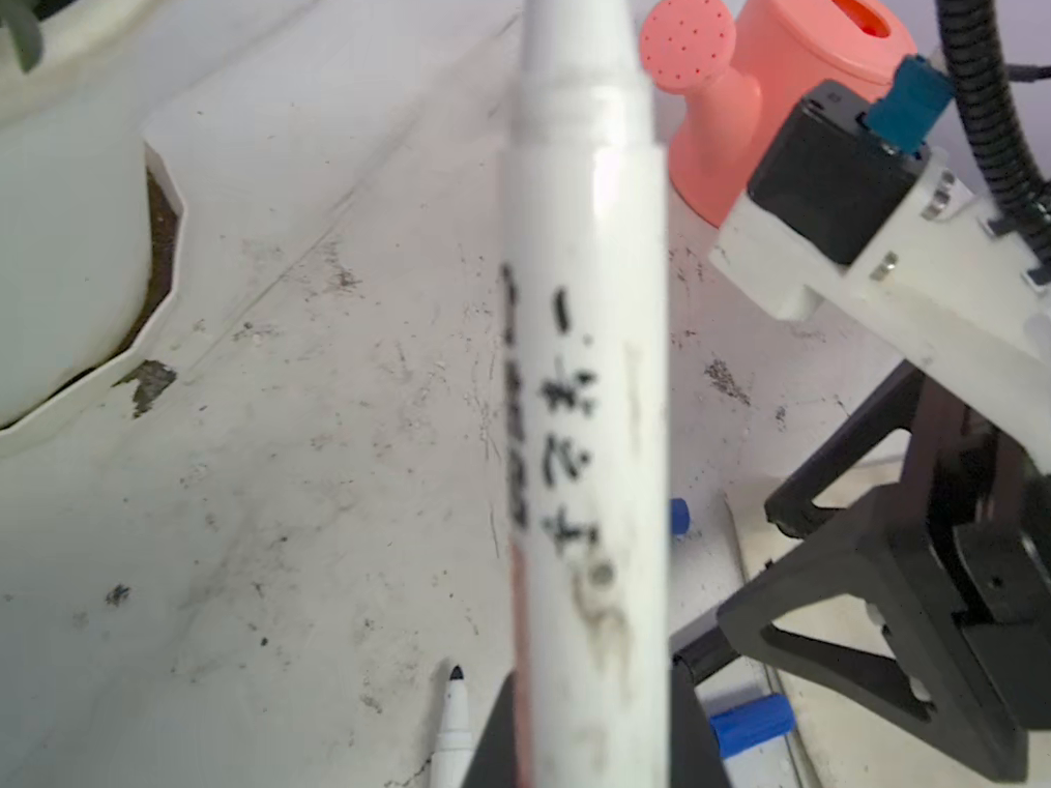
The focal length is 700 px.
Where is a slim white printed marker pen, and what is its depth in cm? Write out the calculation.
Pixel: (588, 164)
Edges: (506, 375), (665, 374)
Apparent size = √((665 - 506)² + (375 - 374)²) = 159 px
Real size ≈ 1.3 cm
Distance = focal length · real size / apparent size = 700 · 1.3 / 159 = 5.7 cm
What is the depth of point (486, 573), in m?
0.257
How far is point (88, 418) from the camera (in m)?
0.237
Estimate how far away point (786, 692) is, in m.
0.266
